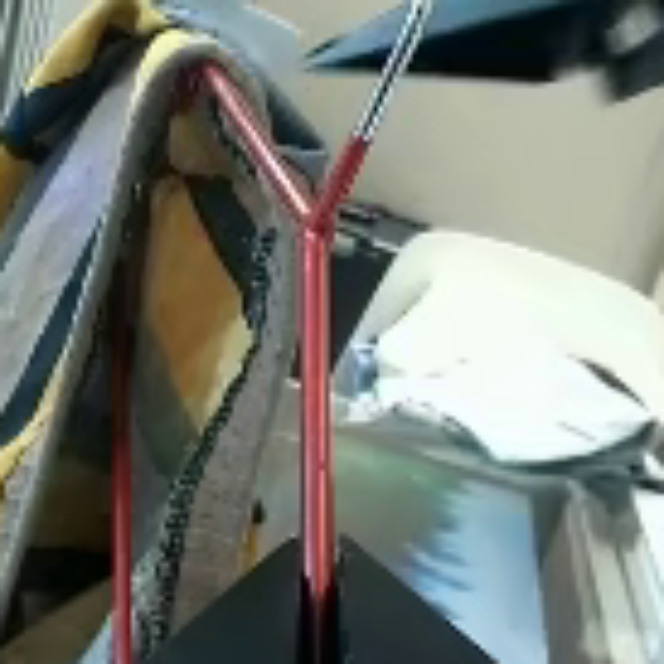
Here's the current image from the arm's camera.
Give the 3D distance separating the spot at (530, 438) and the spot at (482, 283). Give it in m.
~0.385 m

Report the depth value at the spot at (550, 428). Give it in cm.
Approximately 120.6 cm.

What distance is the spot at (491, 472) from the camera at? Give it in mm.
1167 mm.

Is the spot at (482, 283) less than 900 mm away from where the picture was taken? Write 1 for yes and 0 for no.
0

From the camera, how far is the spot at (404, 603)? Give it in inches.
It's about 4.8 in away.

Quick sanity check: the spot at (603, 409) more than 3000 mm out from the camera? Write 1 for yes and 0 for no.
0

